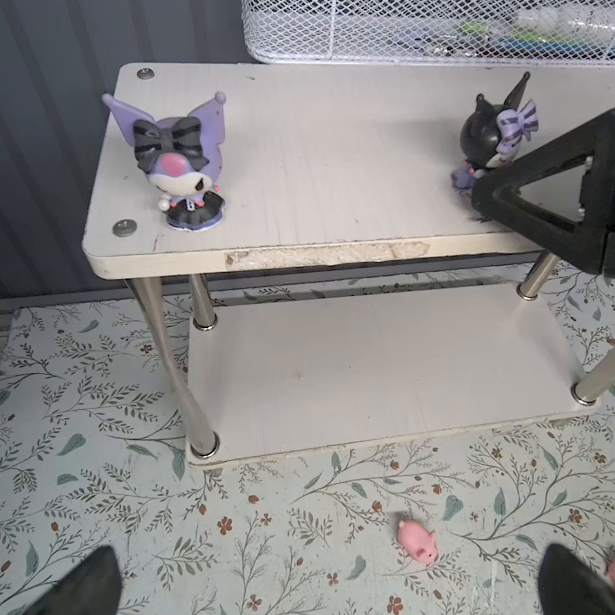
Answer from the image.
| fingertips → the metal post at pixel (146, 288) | 7.8 inches |
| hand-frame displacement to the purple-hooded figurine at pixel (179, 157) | 2.5 inches left, 2.6 inches up, 5.5 inches forward |
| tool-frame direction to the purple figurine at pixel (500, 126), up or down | Up |
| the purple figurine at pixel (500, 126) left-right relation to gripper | Right |
